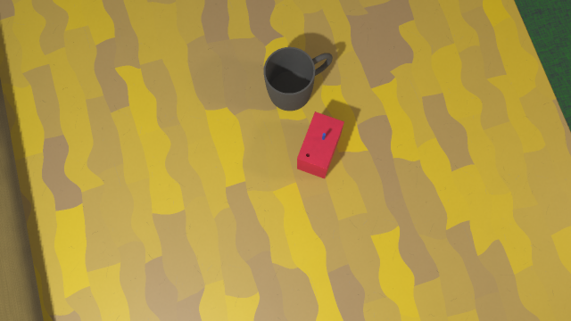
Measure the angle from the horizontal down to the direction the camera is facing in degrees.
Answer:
76 deg
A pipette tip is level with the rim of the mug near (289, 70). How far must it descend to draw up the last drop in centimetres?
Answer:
9 cm
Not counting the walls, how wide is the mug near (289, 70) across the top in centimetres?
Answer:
8 cm
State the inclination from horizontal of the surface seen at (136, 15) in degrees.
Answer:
0 deg
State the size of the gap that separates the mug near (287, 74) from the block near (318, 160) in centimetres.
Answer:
3 cm
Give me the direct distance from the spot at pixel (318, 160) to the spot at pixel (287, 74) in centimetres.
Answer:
19 cm
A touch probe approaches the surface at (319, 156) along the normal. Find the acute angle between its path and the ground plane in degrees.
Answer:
90 deg
